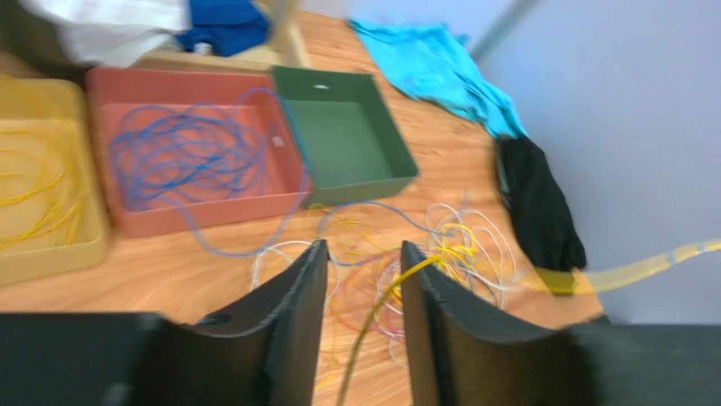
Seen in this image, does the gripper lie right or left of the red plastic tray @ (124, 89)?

right

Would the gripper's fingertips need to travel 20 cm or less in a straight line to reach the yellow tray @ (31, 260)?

no

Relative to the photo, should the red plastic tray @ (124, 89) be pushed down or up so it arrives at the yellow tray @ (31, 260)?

down

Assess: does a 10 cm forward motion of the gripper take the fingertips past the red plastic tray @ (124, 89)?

no

